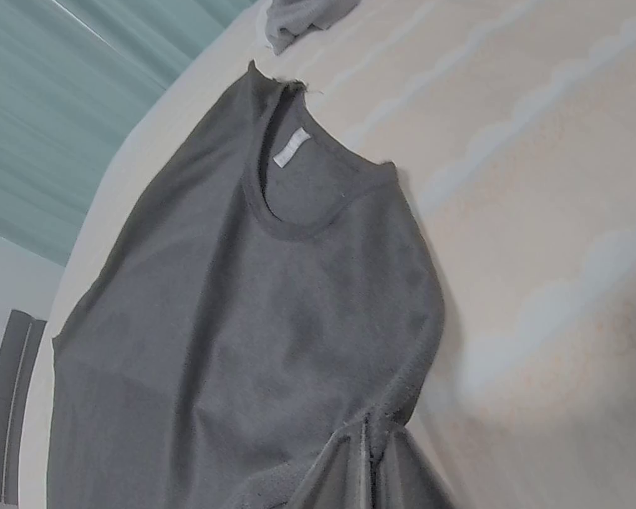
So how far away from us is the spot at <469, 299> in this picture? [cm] Depth: 11.0 centimetres.
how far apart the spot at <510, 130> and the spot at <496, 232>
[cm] Around 5.4 centimetres.
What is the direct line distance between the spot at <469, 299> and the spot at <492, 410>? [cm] ~4.1 centimetres
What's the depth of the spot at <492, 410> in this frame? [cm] The depth is 8.8 centimetres.
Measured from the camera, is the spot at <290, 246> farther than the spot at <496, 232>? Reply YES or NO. YES.
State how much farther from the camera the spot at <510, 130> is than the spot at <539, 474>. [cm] 5.6 centimetres more distance.
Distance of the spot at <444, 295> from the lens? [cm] It's 11.7 centimetres away.
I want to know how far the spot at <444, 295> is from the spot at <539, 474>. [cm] Estimated: 7.1 centimetres.
